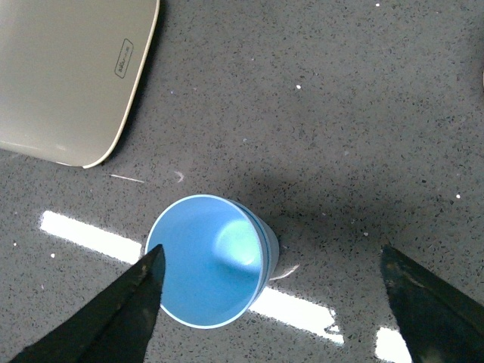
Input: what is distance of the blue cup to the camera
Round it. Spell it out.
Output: Twenty-seven centimetres
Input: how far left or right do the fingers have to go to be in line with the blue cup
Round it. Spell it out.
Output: Three centimetres to the left
